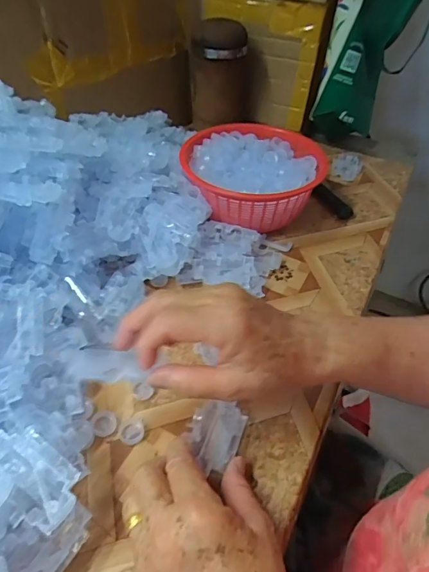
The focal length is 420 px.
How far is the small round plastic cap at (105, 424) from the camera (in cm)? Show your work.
Endpoints: (90, 421), (117, 421)
Real size ≈ 2.3 cm
Size in pixels = 117 − 90 = 27 px
Distance = focal length × real size / size in pixels = 420 × 2.3 / 27 = 35.8 cm
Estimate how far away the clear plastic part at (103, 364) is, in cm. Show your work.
Endpoints: (68, 363), (147, 372)
Real size ≈ 5.8 cm
Size in pixels = √((147 − 68)² + (372 − 363)²) = 80 px
Distance = focal length × real size / size in pixels = 420 × 5.8 / 80 = 30.4 cm
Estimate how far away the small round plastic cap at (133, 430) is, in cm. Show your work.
Endpoints: (132, 419), (132, 445)
Real size ≈ 2.3 cm
Size in pixels = 445 − 419 = 26 px
Distance = focal length × real size / size in pixels = 420 × 2.3 / 26 = 37.2 cm
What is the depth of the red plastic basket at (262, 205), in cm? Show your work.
Endpoints: (180, 167), (329, 167)
Real size ≈ 20.4 cm
Size in pixels = 329 − 180 = 149 px
Distance = focal length × real size / size in pixels = 420 × 20.4 / 149 = 57.5 cm
